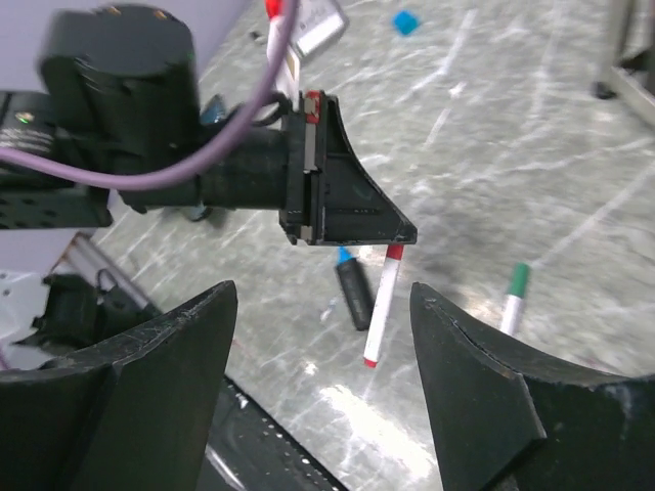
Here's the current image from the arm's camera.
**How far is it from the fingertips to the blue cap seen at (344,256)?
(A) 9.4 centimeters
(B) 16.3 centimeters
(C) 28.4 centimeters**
(C) 28.4 centimeters

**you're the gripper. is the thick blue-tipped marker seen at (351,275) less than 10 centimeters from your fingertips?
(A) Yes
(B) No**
(B) No

